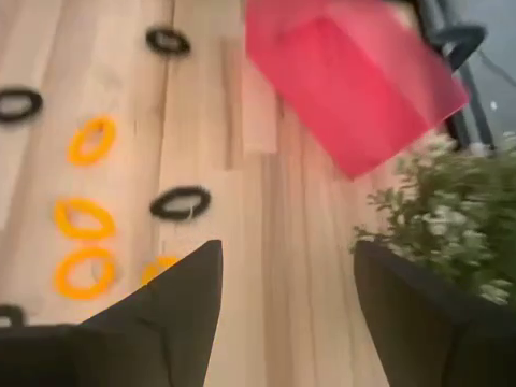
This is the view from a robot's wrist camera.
**Is a small rightward camera yaw a good way to centre the orange keychain at (101, 124)?**
no

**After turning this image 90 degrees to the left, is the pink bin at (371, 90) in the bottom or top half?**
top

**If you sort the black keychain at (2, 117) and the orange keychain at (101, 124) by x ascending, which is at index 0, the black keychain at (2, 117) or the orange keychain at (101, 124)?**
the black keychain

**If I flick the pink bin at (371, 90) sideways toward whichever left-or-right border of the image is farthest, does it go left or right?**
left

